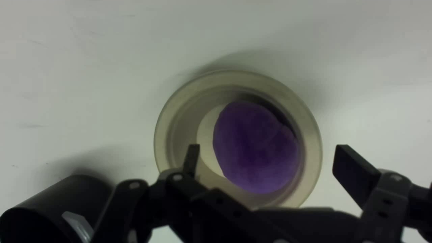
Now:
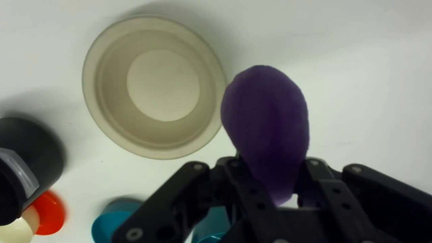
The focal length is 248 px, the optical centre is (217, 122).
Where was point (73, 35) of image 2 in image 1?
[145, 93]
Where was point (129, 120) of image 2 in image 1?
[198, 180]
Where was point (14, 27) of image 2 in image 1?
[90, 87]
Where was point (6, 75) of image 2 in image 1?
[78, 133]
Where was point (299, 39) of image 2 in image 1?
[406, 86]
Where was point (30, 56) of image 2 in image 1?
[102, 114]
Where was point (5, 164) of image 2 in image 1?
[73, 232]
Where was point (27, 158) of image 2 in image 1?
[93, 222]
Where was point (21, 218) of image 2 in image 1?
out of view
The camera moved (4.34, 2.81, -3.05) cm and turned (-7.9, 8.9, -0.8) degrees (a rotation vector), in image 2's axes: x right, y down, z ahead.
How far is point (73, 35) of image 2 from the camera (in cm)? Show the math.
In image 1: (145, 93)
Lens distortion: small
With the camera's turn undone = (145, 93) rotated by (7.9, -8.9, 0.8) degrees = (99, 53)
Parallax in x = 99 − 73 = 26 px
Pixels from centre = 99 − 217 = -118 px
Depth = (focal length × move right − pixels from centre × move ahead) ÷ parallax = (248 × 4.34 − (-118) × (-3.05)) ÷ 26 = (1076.32 − 359.9) ÷ 26 = 716.42 ÷ 26 = 27.6 cm
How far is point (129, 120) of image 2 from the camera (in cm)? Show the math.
In image 1: (198, 180)
Lens distortion: small
With the camera's turn undone = (198, 180) rotated by (7.9, -8.9, 0.8) degrees = (159, 145)
Parallax in x = 159 − 129 = 30 px
Pixels from centre = 159 − 217 = -58 px
Depth = (focal length × move right − pixels from centre × move ahead) ÷ parallax = (248 × 4.34 − (-58) × (-3.05)) ÷ 30 = (1076.32 − 176.9) ÷ 30 = 899.42 ÷ 30 = 30.0 cm
